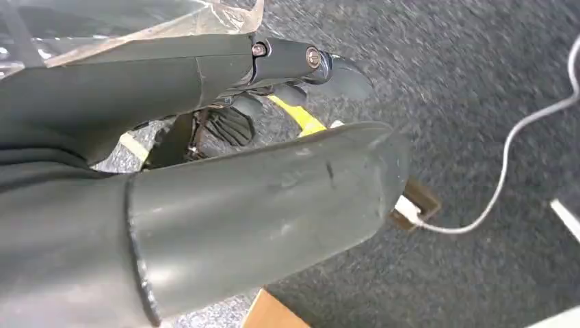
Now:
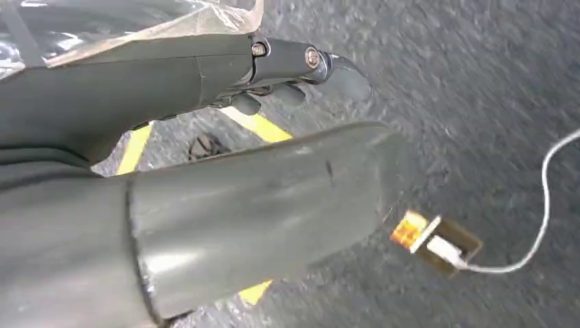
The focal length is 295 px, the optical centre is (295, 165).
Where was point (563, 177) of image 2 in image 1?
[524, 151]
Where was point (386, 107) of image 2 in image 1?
[367, 65]
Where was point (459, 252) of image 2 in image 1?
[418, 211]
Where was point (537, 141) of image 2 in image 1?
[507, 114]
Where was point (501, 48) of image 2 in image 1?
[487, 14]
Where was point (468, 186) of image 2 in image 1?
[435, 151]
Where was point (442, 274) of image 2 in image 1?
[401, 228]
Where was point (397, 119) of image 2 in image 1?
[377, 78]
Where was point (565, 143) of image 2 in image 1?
[532, 120]
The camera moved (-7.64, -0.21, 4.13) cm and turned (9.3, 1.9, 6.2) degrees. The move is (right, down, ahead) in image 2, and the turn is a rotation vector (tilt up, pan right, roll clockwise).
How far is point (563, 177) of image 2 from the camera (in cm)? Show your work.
In image 1: (524, 151)
Lens distortion: small
With the camera's turn undone = (524, 151) rotated by (-9.3, -1.9, -6.2) degrees = (508, 175)
Disparity in x = 508 - 563 = -55 px
Pixels from centre = 508 - 295 = 213 px
Depth = (focal length * move right - pixels from centre * move ahead) / disparity = (295 * (-7.64) - 213 * 4.13) / (-55) = (-2253.8 - 879.69) / (-55) = -3133.49 / (-55) = 57.0 cm
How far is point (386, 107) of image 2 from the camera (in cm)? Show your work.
In image 1: (367, 65)
Lens distortion: small
With the camera's turn undone = (367, 65) rotated by (-9.3, -1.9, -6.2) degrees = (346, 110)
Disparity in x = 346 - 386 = -40 px
Pixels from centre = 346 - 295 = 51 px
Depth = (focal length * move right - pixels from centre * move ahead) / disparity = (295 * (-7.64) - 51 * 4.13) / (-40) = (-2253.8 - 210.63) / (-40) = -2464.43 / (-40) = 61.6 cm
